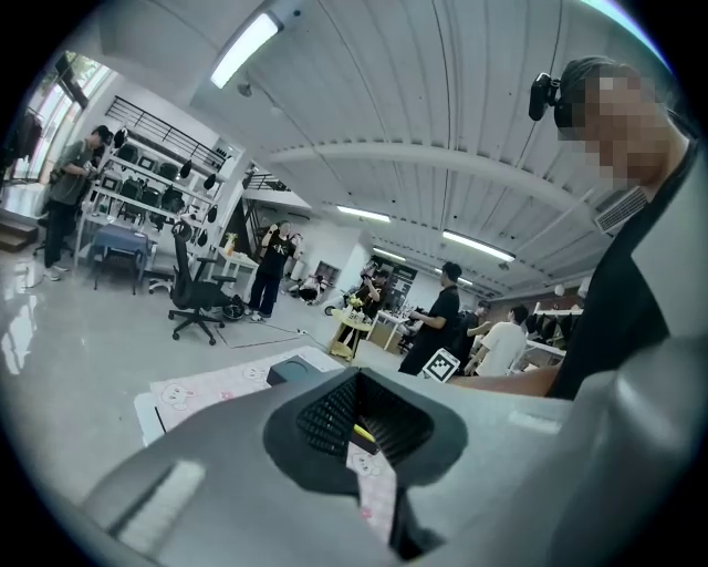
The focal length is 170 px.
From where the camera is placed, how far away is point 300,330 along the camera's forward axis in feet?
8.86

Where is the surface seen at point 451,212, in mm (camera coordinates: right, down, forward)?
(1613, -1215, 2445)

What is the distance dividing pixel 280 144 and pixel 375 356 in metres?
4.32

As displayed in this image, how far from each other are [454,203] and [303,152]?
8.321 ft

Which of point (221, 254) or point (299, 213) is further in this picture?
point (299, 213)

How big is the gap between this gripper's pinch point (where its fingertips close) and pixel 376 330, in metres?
3.88

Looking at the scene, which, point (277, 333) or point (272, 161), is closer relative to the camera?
point (277, 333)

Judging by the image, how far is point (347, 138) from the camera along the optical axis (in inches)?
71.56

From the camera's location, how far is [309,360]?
73.5 cm

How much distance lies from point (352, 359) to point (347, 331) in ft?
1.50

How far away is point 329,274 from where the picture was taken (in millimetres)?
5122

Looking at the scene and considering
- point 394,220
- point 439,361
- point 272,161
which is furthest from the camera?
point 394,220

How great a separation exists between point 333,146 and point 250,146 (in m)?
1.83

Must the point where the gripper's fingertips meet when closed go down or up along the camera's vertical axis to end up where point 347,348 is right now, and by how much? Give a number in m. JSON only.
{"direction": "down", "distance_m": 0.840}

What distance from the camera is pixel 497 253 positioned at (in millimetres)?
2071

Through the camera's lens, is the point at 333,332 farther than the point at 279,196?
No

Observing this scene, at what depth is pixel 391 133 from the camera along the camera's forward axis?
1.50 meters

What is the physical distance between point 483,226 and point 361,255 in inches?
135.71

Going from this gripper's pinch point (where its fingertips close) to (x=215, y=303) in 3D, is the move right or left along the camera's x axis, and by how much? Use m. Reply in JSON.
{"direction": "left", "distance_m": 1.376}

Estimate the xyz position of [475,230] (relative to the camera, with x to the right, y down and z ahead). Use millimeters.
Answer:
(2152, -968, 2560)

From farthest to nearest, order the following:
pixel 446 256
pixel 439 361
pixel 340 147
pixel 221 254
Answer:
1. pixel 446 256
2. pixel 221 254
3. pixel 340 147
4. pixel 439 361

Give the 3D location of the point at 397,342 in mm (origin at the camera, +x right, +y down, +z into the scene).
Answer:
(992, 1359, 3738)

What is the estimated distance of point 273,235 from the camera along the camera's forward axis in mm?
2342

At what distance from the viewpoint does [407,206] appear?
294.8 cm

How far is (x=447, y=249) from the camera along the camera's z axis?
3.85 metres

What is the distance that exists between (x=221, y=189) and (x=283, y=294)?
2.90 metres

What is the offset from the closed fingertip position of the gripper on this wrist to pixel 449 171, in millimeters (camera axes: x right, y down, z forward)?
(1139, -1436, 1538)
